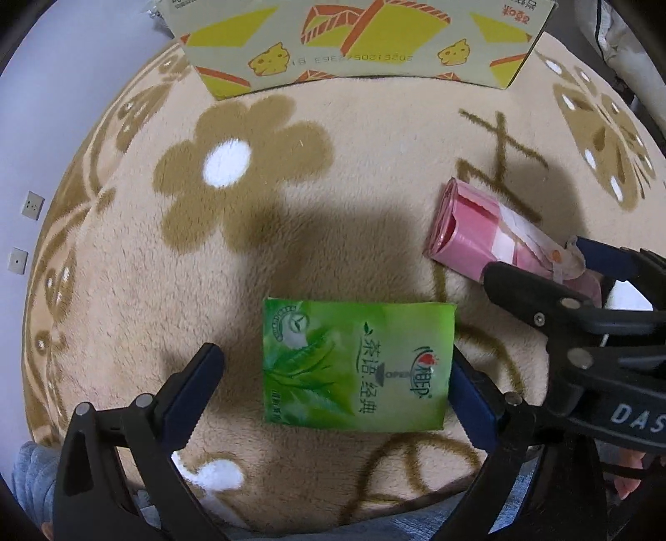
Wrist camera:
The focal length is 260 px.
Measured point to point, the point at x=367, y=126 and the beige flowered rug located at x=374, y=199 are 51 millimeters apart.
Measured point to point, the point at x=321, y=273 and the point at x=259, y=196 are 54 millimeters apart.
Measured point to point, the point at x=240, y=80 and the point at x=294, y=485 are 255 millimeters apart.
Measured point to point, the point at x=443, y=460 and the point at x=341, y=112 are 213 millimeters apart.
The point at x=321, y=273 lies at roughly 122 millimeters from the camera.
